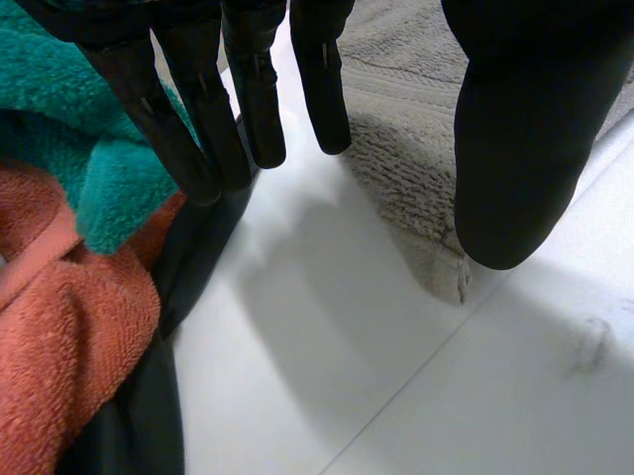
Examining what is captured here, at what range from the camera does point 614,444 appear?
0.09 metres

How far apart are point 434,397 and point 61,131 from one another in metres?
0.18

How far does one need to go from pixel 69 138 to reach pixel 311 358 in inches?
5.47

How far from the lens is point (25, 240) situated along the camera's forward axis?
17.1 cm

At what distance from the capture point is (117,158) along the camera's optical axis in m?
0.16

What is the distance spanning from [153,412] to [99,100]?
0.13 m

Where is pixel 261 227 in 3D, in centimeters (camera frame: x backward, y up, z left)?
(-21.0, 0.7, 3.1)

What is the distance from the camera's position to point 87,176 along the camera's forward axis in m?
0.15

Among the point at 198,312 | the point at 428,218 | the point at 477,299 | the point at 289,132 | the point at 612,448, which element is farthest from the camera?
the point at 289,132

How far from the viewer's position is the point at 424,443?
11.0cm

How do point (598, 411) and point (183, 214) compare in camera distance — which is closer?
point (598, 411)

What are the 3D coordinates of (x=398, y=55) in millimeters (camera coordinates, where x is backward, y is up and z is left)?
(-230, 110, -48)

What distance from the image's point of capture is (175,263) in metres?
0.21

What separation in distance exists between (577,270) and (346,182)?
4.25 inches

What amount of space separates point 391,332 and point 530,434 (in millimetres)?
49

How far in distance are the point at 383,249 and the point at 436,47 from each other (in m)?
0.13

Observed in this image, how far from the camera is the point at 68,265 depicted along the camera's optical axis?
0.540 ft

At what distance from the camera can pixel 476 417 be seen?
4.22 inches

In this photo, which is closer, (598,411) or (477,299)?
(598,411)

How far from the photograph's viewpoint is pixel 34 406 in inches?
5.26

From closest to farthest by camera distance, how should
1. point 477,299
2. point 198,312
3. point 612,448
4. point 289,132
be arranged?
1. point 612,448
2. point 477,299
3. point 198,312
4. point 289,132

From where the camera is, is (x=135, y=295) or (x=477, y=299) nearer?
(x=477, y=299)

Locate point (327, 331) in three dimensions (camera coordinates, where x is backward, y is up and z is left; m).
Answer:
(-0.149, -0.035, -0.004)
